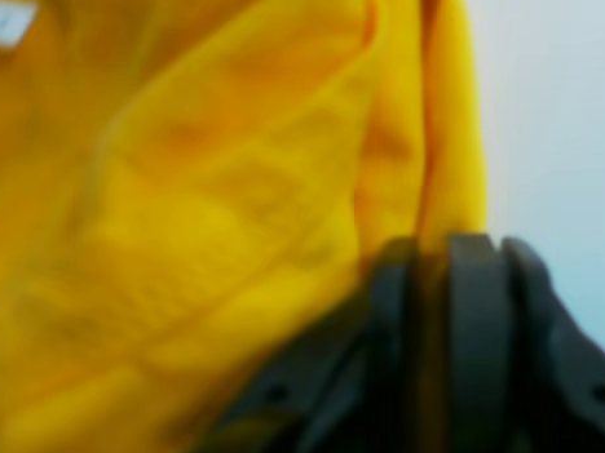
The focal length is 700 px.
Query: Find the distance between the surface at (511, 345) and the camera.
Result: Depth: 9.2cm.
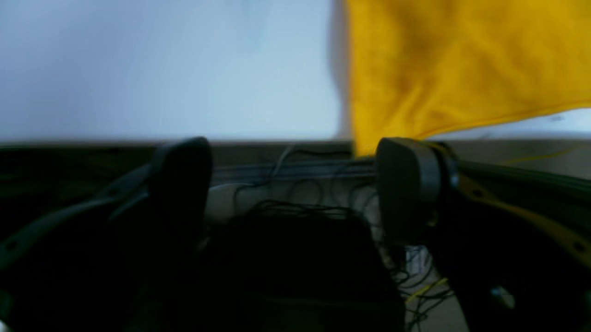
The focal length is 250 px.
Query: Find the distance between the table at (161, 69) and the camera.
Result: Depth: 15.5cm.
